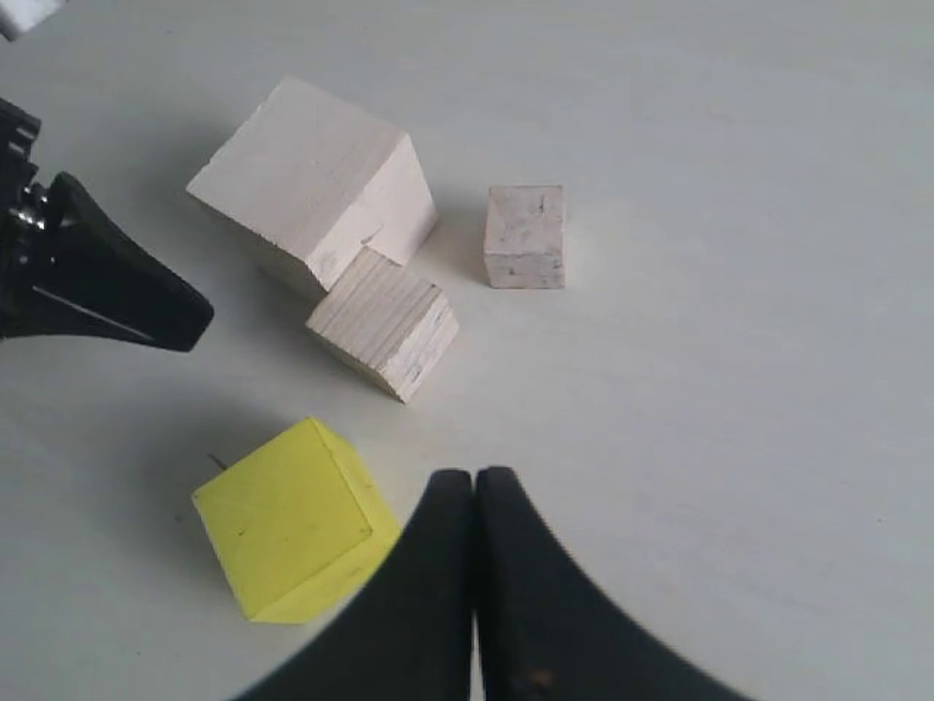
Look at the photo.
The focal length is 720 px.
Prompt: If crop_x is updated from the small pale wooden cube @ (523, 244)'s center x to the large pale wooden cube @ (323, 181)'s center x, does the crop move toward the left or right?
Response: left

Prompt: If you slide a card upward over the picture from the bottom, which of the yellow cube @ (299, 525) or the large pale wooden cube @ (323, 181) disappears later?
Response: the large pale wooden cube

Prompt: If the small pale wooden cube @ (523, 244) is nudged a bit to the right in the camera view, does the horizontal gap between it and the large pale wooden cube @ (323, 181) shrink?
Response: no

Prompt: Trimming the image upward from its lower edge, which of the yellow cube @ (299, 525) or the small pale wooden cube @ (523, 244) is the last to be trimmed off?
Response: the small pale wooden cube

